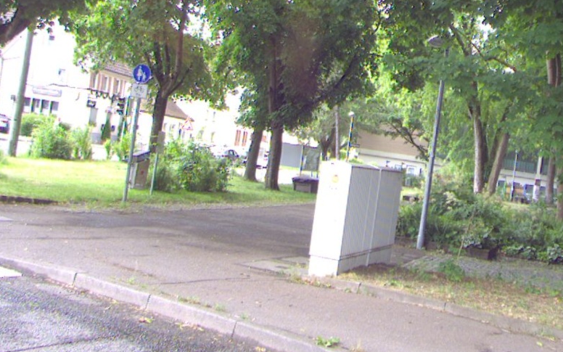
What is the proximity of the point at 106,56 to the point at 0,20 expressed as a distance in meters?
15.8

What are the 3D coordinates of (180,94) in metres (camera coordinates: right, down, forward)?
(-4.42, -3.55, 33.12)

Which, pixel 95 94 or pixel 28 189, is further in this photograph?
pixel 95 94

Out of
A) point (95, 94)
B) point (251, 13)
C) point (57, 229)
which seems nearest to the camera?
point (57, 229)

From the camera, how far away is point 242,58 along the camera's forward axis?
23091mm

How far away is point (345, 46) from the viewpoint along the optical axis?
28712 millimetres

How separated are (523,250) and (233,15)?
12117 mm

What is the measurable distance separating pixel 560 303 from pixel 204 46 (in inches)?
987

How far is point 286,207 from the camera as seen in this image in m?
21.1

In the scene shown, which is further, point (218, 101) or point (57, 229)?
point (218, 101)

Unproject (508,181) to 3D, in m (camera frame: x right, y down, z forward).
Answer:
(21.90, 0.59, 66.85)

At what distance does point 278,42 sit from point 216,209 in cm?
1106

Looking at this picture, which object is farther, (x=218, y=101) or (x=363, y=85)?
(x=218, y=101)

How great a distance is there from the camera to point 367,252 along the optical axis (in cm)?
923

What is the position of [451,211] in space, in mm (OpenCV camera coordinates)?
(3856, 775, 15869)

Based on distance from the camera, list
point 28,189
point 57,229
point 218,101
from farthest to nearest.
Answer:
1. point 218,101
2. point 28,189
3. point 57,229

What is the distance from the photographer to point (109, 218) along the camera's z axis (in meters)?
13.2

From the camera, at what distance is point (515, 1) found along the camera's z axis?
298 inches

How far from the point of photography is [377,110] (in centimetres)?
5929

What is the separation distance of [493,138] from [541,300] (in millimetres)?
37634

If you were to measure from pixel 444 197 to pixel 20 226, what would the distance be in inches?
361

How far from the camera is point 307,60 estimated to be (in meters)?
26.9

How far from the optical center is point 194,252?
32.3ft
